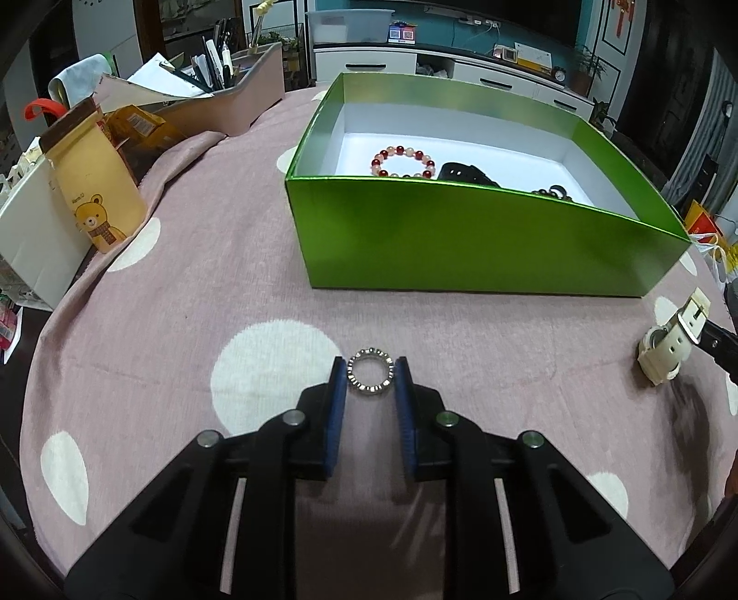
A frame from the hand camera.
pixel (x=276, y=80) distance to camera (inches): 13
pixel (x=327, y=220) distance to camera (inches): 5
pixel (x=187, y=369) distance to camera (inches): 5
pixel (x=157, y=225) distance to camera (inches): 8
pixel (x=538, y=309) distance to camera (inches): 6
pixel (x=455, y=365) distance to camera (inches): 5
